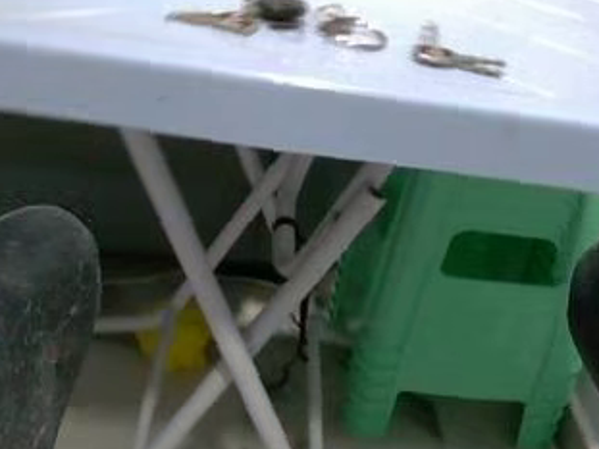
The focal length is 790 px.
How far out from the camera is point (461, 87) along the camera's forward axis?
18.02 inches

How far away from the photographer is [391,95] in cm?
42.8

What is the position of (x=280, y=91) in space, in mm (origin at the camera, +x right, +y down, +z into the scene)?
(-10, -72, 423)

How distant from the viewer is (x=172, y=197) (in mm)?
675

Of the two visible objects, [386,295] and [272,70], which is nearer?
[272,70]

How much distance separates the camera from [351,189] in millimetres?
729

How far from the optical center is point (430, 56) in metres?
0.488

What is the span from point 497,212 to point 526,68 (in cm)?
53.1

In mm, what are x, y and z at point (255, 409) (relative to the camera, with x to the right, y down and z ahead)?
(-43, 180, 779)

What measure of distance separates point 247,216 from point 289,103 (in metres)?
0.644

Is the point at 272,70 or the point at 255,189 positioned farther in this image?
the point at 255,189

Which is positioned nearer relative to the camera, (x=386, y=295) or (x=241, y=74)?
(x=241, y=74)

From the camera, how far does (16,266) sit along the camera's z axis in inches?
3.19

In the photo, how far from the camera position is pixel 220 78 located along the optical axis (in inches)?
16.59

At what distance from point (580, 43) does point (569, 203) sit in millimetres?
468

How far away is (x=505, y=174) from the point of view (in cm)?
44.5

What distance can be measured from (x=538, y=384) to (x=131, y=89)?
0.884 meters

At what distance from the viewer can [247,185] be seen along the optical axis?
1327 millimetres

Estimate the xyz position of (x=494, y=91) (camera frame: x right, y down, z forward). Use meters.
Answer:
(0.113, -0.078, 0.460)

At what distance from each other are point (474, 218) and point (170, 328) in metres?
0.457

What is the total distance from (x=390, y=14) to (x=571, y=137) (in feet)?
0.636
